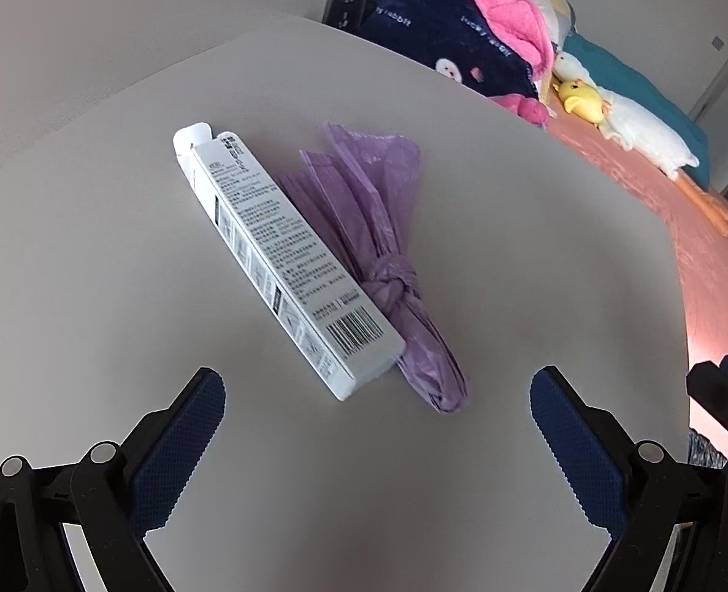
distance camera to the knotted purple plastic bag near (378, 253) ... 18 cm
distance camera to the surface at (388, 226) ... 18 cm
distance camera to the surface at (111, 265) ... 15 cm
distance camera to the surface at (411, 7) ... 39 cm
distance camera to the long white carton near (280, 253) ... 15 cm
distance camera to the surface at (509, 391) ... 17 cm
